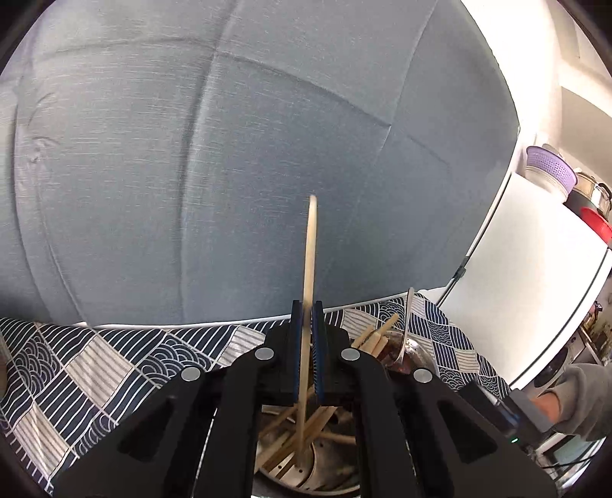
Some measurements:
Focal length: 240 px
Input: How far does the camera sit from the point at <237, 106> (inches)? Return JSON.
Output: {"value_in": 6.5}
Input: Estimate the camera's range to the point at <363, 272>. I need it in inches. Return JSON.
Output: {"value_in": 15.6}
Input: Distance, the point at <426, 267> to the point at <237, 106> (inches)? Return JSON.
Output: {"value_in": 20.6}
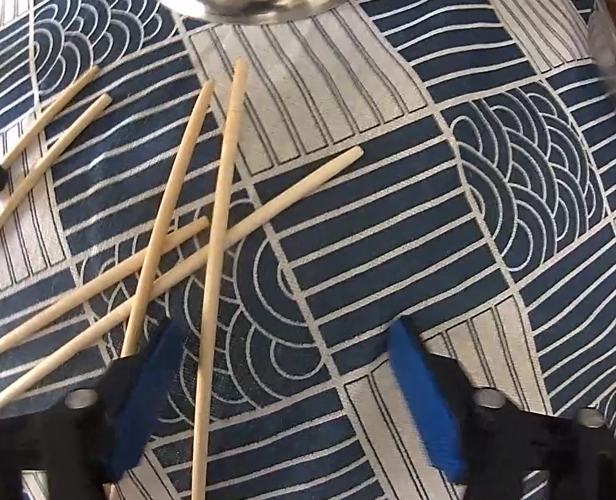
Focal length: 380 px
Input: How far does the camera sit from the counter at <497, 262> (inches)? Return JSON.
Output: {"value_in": 5.1}
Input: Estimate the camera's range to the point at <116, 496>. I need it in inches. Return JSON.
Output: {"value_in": 4.2}
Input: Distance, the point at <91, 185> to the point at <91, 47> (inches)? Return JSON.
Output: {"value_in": 2.6}
